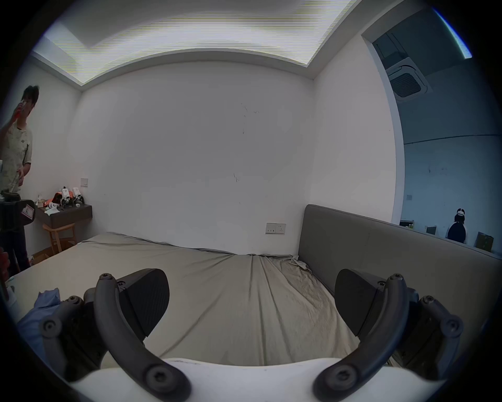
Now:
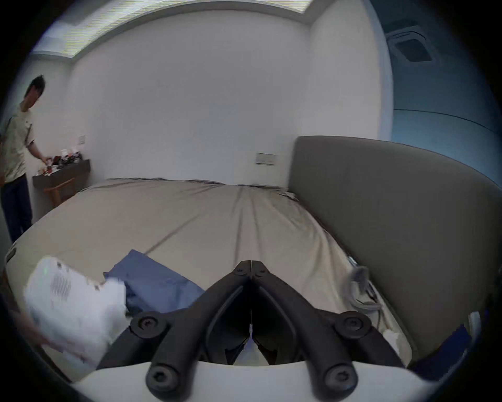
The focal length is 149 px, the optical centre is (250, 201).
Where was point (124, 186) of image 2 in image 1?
[129, 248]
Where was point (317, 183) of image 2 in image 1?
[333, 262]
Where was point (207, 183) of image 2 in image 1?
[217, 252]
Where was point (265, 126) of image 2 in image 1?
[275, 195]
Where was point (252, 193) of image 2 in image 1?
[264, 266]
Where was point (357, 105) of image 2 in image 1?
[366, 172]
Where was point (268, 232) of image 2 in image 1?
[289, 316]
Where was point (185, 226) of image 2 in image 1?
[206, 314]
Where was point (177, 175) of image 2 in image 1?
[186, 242]
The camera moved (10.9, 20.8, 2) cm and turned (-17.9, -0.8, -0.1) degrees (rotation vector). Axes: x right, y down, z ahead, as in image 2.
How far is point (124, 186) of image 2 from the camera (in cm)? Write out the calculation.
Same point in image 1: (129, 248)
Lens distortion: too large to triangulate
Depth ≈ 97.6 cm
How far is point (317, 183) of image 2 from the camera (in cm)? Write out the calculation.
Same point in image 1: (333, 262)
Lens distortion: too large to triangulate
Depth ≈ 75.6 cm
